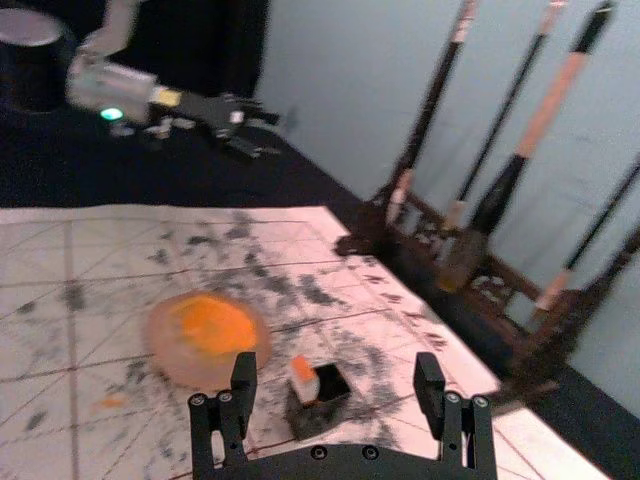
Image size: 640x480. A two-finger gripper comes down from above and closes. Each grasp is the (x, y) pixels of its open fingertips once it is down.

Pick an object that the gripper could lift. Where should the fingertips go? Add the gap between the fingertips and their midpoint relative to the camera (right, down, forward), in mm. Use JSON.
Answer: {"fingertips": [[264, 422], [362, 368]], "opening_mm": 87, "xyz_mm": [1, 100, 258]}

